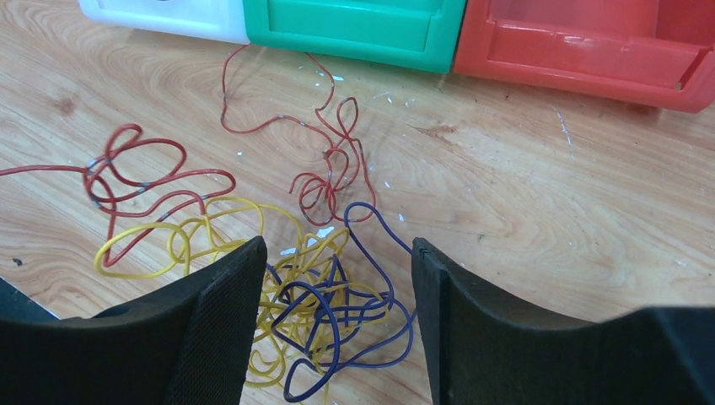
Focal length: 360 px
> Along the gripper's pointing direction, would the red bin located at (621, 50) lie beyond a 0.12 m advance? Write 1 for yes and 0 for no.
0
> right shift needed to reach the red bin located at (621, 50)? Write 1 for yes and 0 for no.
1
